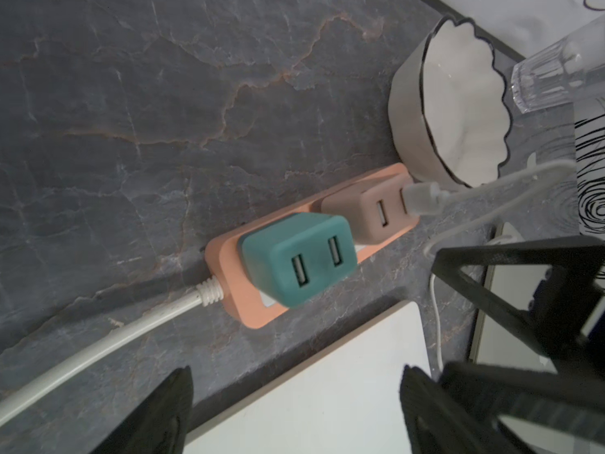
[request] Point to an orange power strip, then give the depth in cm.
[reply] (241, 312), 14 cm
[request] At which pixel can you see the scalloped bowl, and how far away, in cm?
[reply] (454, 103), 29 cm
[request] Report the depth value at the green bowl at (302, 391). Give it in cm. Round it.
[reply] Green bowl not found.
